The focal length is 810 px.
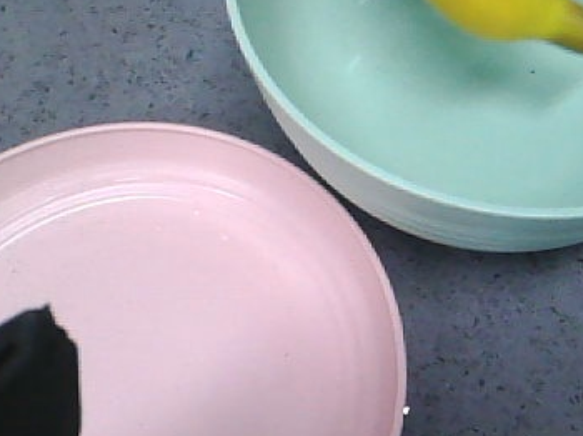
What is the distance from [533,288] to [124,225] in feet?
0.537

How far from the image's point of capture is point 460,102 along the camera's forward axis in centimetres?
34.7

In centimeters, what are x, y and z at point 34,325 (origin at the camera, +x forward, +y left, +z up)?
(9.1, 2.7, -1.1)

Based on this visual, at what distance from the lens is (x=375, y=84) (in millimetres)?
348

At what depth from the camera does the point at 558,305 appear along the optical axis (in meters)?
0.313

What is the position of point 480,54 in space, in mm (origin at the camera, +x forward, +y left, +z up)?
(357, -84, 73)

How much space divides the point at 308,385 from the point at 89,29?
0.197m

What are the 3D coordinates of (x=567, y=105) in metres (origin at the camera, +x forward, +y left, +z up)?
(0.334, -0.116, 0.047)

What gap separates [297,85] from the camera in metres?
0.318

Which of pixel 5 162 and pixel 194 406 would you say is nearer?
pixel 194 406

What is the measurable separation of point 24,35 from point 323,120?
153 mm

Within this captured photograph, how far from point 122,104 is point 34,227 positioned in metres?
0.069

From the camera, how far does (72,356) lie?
9.8cm

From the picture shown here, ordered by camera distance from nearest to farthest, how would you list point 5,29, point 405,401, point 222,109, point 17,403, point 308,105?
point 17,403 < point 405,401 < point 308,105 < point 222,109 < point 5,29

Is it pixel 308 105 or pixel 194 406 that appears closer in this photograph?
pixel 194 406

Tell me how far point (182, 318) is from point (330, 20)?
13.7 centimetres

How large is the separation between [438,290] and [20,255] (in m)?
0.161

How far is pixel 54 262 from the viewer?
1.070 feet

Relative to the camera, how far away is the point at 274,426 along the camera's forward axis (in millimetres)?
294

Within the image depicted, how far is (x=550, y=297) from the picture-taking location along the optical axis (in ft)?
1.031

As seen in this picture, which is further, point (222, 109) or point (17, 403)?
point (222, 109)

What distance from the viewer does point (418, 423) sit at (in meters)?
0.295

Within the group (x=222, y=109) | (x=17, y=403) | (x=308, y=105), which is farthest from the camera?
(x=222, y=109)
